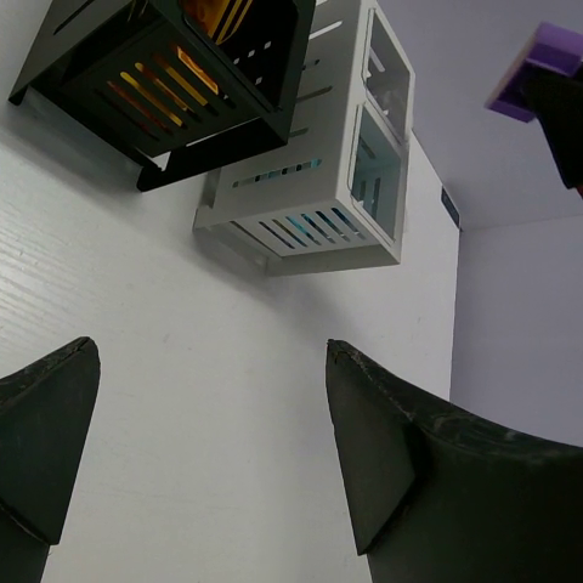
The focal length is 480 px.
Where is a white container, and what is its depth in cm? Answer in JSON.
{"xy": [313, 205], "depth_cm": 31.9}
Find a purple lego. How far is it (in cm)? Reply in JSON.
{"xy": [556, 49], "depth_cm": 29.8}
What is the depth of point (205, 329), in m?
0.391
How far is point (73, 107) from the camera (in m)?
0.300
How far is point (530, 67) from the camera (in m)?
0.308
